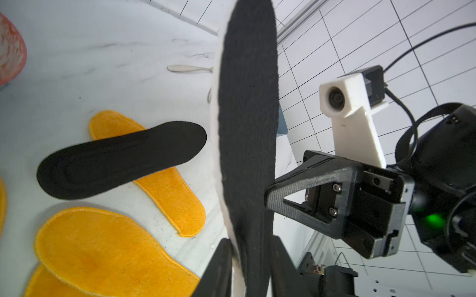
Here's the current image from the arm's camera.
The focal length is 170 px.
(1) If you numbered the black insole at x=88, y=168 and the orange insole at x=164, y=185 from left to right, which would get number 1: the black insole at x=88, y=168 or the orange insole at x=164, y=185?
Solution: The black insole
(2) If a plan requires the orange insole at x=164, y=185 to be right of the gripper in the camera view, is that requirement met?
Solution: No
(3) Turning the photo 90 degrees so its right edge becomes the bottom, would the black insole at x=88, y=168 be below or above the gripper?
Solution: Above
